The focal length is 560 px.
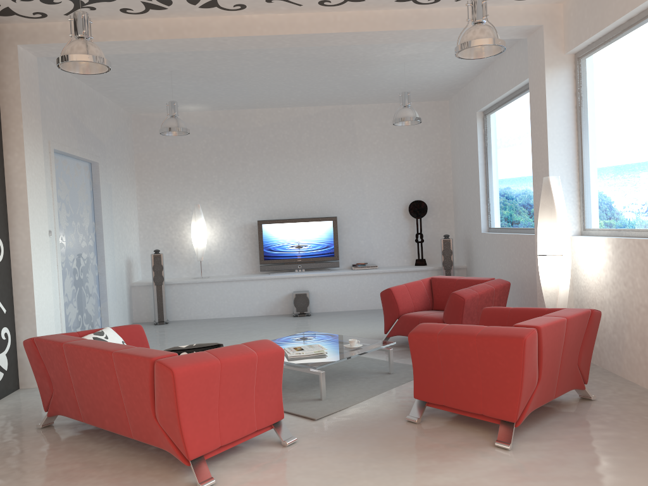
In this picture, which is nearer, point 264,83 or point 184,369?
point 184,369

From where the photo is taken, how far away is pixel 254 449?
3.66 meters

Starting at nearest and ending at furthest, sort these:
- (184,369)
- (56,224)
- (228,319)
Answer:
1. (184,369)
2. (56,224)
3. (228,319)

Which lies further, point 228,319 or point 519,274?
point 228,319

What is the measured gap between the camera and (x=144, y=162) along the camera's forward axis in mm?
9659

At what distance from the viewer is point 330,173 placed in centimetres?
979

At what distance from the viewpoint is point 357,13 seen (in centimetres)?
547

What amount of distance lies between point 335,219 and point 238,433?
6.35 m

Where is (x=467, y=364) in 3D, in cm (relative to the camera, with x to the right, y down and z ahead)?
(95, 81, 373)

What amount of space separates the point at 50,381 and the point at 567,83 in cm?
531

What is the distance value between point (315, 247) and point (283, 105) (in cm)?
248

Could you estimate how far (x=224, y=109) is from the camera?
965cm

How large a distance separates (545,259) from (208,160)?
626 centimetres

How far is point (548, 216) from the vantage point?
517cm

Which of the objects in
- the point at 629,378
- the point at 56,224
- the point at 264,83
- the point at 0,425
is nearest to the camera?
the point at 0,425

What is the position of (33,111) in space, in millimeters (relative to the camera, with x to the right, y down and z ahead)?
(-2903, -1320, 5615)

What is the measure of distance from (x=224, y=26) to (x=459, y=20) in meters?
2.29

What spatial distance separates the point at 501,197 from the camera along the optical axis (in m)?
7.86

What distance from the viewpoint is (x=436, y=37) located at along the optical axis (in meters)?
5.77

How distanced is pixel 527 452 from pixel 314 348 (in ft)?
7.10

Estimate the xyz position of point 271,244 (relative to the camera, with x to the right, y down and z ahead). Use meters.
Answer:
(-0.89, 0.03, 9.55)

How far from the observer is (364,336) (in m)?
7.12

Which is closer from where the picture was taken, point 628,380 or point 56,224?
point 628,380
